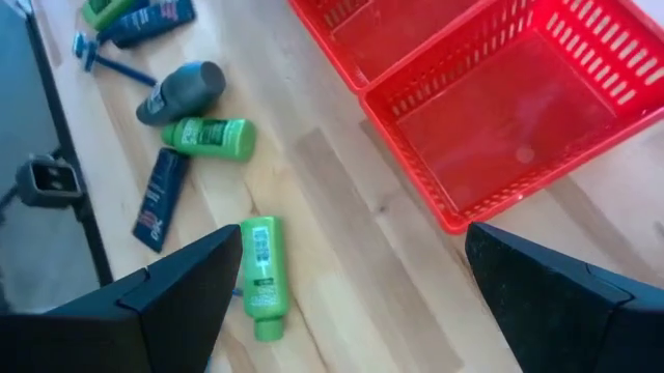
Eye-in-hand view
- spatial distance the surface at x=614, y=57 to the surface at x=437, y=356 (cm): 22.8
- deeper of the surface at x=470, y=164 and the surface at x=222, y=232: surface at x=470, y=164
- 3D dist the surface at x=470, y=164 to the surface at x=163, y=70 (cm): 34.1
- the surface at x=614, y=57 z distance from camera (cm): 20.7
- viewer distance to the surface at x=526, y=88 (cm): 24.5
- the surface at x=163, y=70 depth from viewpoint (cm): 38.1
